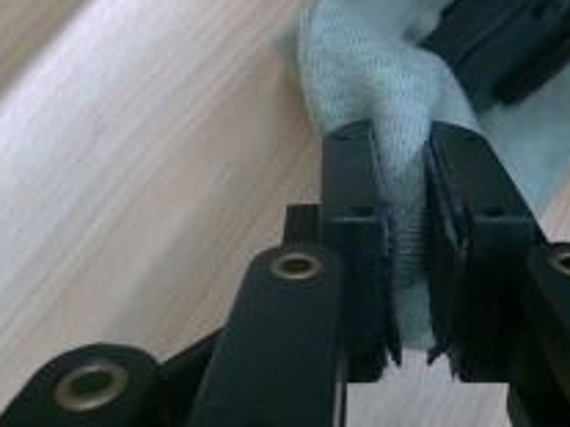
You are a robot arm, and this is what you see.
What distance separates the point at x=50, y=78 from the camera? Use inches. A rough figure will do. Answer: About 6in.
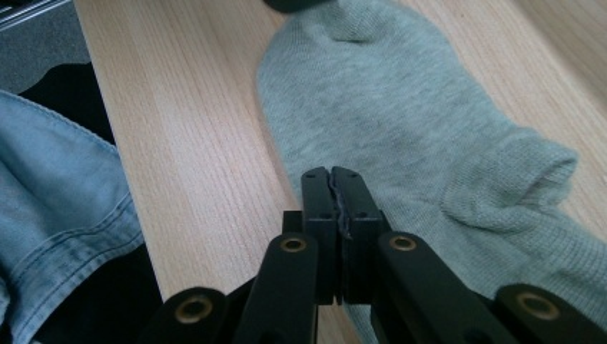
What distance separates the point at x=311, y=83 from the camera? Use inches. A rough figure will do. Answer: About 5in.
